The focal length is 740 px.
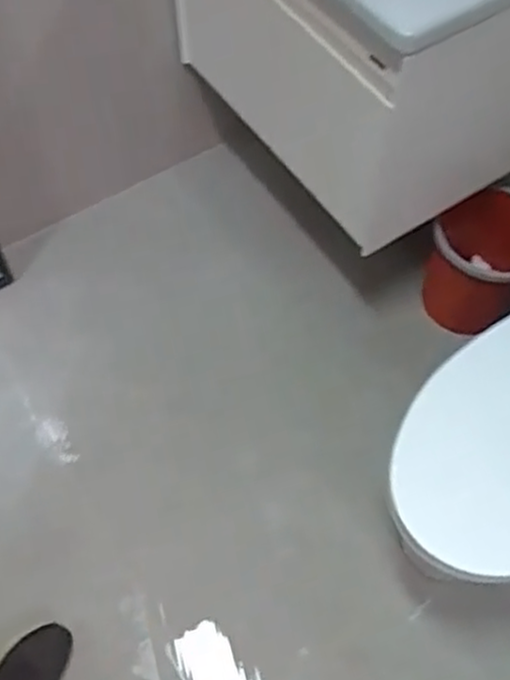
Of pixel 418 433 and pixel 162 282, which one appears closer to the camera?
pixel 418 433

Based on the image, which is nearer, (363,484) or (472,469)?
(472,469)

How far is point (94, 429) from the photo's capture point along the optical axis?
5.757 ft

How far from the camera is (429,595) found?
59.43 inches

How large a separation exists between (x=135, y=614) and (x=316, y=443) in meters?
0.533

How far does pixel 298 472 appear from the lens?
65.78 inches

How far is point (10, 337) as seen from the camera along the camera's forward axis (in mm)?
1764

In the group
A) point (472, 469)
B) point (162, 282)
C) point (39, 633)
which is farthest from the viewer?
point (162, 282)

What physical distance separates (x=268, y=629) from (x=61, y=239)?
39.79 inches

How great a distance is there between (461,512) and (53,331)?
108.6 centimetres

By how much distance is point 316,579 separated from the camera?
59.91 inches

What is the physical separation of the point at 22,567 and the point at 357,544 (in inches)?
28.93

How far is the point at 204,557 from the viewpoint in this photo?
64.33 inches

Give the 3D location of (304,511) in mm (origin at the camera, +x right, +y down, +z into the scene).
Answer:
(108, 370, 1621)

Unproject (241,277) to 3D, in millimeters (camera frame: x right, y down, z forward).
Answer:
(-33, -158, 1856)

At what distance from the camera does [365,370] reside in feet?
5.630

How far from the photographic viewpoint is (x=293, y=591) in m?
1.526

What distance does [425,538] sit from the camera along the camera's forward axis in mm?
1053

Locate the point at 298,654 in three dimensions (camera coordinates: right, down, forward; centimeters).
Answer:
(8.3, 59.8, 144.5)

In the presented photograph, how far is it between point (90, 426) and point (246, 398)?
1.212 feet

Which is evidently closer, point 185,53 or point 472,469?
point 472,469

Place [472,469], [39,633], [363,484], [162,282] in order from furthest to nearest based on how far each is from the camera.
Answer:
[162,282] → [363,484] → [39,633] → [472,469]

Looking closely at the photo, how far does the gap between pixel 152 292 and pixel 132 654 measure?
2.681 ft
